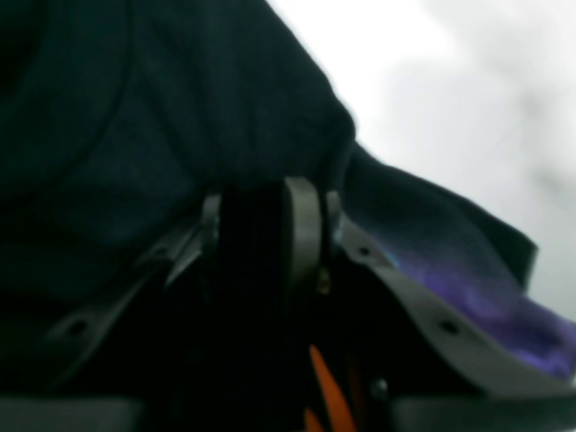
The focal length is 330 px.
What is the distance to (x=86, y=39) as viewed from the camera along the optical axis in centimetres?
11.6

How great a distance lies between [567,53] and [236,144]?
0.631 feet

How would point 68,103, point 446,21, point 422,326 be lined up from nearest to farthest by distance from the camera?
point 422,326
point 68,103
point 446,21

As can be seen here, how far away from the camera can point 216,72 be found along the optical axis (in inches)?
4.83

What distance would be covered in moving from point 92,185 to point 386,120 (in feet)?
0.449

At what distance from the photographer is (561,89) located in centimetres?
18.2

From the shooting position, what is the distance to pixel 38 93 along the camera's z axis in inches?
4.39

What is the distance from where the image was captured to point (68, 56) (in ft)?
0.375

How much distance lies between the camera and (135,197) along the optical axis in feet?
0.380

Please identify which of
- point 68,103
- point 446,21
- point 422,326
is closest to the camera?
point 422,326

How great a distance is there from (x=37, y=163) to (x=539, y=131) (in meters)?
0.231

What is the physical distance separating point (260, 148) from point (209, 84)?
0.031 metres

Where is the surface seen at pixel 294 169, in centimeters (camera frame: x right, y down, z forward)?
(0.2, -1.8, 12.4)

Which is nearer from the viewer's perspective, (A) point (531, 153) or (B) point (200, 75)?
(B) point (200, 75)

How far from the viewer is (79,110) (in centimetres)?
11.4

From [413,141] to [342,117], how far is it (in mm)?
57

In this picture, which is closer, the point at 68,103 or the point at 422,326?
the point at 422,326

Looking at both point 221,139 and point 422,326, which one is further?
point 221,139

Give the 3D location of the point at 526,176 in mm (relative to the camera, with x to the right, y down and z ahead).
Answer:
(121, -20, 173)

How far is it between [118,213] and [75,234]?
16 millimetres

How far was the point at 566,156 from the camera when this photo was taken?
0.582 ft

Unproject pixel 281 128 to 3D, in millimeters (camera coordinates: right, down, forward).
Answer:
(-3, -34, 126)

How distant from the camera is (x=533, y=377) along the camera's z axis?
53 mm
